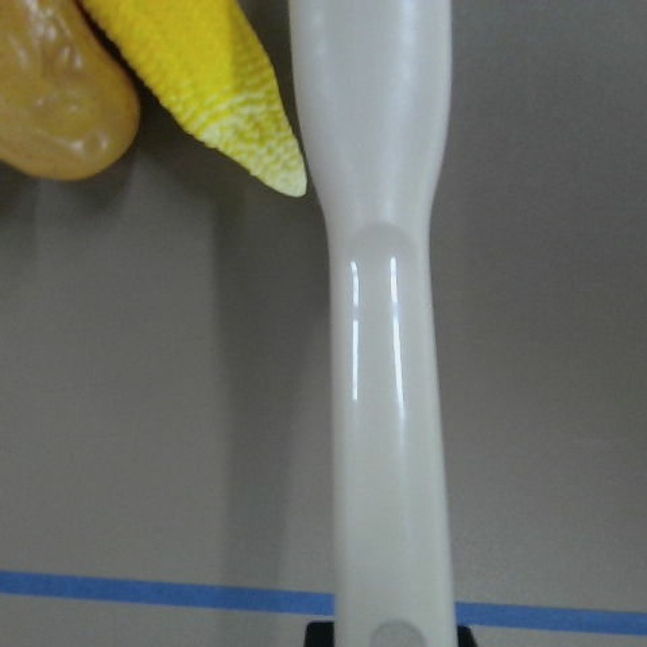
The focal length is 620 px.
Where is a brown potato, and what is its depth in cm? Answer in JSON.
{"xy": [20, 70], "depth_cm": 20.1}
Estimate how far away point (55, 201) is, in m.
0.251
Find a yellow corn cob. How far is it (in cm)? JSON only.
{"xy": [194, 50], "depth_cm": 20.9}
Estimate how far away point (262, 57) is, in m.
0.222
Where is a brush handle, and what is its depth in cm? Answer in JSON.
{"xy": [371, 59], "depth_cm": 15.6}
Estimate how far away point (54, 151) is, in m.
0.213
